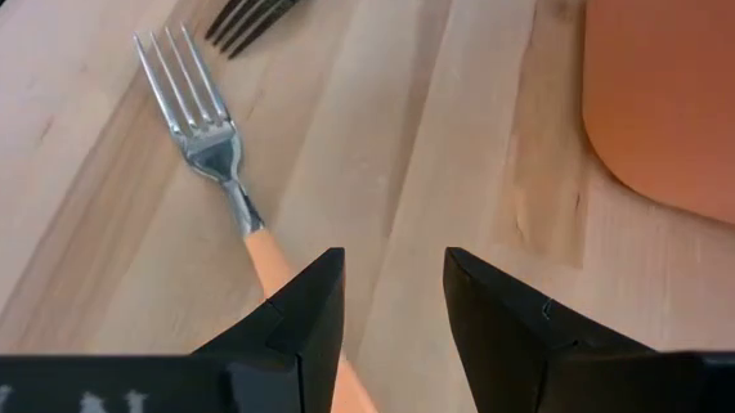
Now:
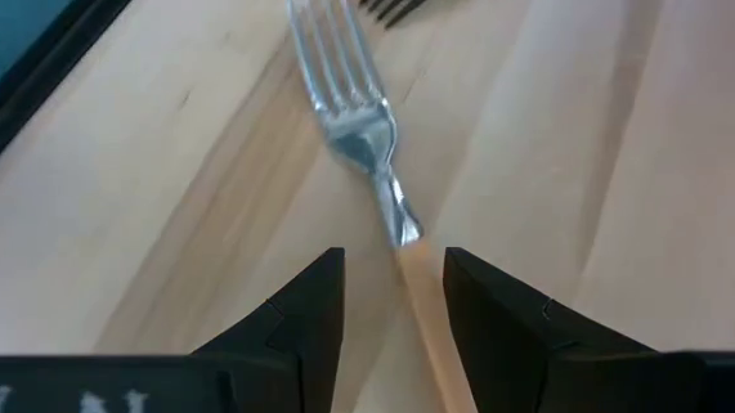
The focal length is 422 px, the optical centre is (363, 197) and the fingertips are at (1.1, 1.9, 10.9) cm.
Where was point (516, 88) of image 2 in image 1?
[336, 104]
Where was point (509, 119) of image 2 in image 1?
[331, 130]
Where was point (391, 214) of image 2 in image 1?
[242, 213]
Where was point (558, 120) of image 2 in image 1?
[368, 129]
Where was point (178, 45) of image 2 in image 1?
[36, 75]
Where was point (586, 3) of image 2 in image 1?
[389, 32]
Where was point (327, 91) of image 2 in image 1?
[181, 116]
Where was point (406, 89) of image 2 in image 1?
[248, 109]
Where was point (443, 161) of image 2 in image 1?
[280, 167]
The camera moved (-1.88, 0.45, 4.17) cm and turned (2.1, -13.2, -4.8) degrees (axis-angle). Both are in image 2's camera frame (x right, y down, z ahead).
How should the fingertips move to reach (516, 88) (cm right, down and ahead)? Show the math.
Same point in image 1: (336, 104)
Lens distortion: small
With the camera's turn undone = (336, 104) rotated by (-2.1, 13.2, 4.8) degrees = (441, 121)
Disparity in x = 441 - 516 = -75 px
Pixels from centre = 441 - 363 = 78 px
Depth = (focal length × move right - pixels from centre × move ahead) / disparity = (422 × (-1.88) - 78 × 4.17) / (-75) = (-793.36 - 325.26) / (-75) = -1118.62 / (-75) = 14.9 cm
Right of the camera = (x - centre x) × depth / focal length = (516 - 363) × 14.9 / 422 = 5.4 cm
Down from the camera = (y - centre y) × depth / focal length = (88 - 197) × 14.9 / 422 = -3.8 cm
From the fingertips = (right, down, depth) - fingertips = (5.4, -3.8, 14.9) - (1.1, 1.9, 10.9) = (4.3, -5.7, 4.0) cm
Between the fingers? no
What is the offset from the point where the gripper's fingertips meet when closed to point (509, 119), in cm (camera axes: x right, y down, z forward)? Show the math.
Same point in image 1: (331, 130)
Lens distortion: small
With the camera's turn undone = (331, 130) rotated by (-2.1, 13.2, 4.8) degrees = (434, 147)
Disparity in x = 434 - 509 = -75 px
Pixels from centre = 434 - 363 = 71 px
Depth = (focal length × move right - pixels from centre × move ahead) / disparity = (422 × (-1.88) - 71 × 4.17) / (-75) = (-793.36 - 296.07) / (-75) = -1089.43 / (-75) = 14.5 cm
Right of the camera = (x - centre x) × depth / focal length = (509 - 363) × 14.5 / 422 = 5.0 cm
Down from the camera = (y - centre y) × depth / focal length = (119 - 197) × 14.5 / 422 = -2.7 cm
From the fingertips = (right, down, depth) - fingertips = (5.0, -2.7, 14.5) - (1.1, 1.9, 10.9) = (3.9, -4.6, 3.6) cm
Between the fingers? no
